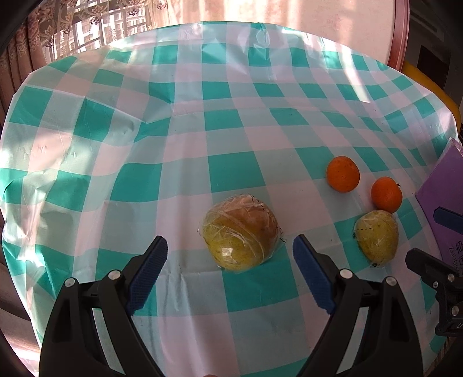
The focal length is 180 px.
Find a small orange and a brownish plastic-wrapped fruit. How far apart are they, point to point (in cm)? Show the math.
Small orange: at (343, 174), depth ≈ 15.7 cm
Brownish plastic-wrapped fruit: at (240, 229), depth ≈ 11.9 cm
Gap across the image ≈ 11.7 cm
Depth gap = 15.7 - 11.9 = 3.8 cm
Distance = √(gap across the image² + depth gap²) = √(11.7² + 3.8²) = 12.3 cm
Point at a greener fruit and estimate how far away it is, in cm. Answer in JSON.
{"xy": [375, 230], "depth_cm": 12.2}
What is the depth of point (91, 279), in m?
0.10
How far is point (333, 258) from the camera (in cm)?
13.3
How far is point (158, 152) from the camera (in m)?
0.22
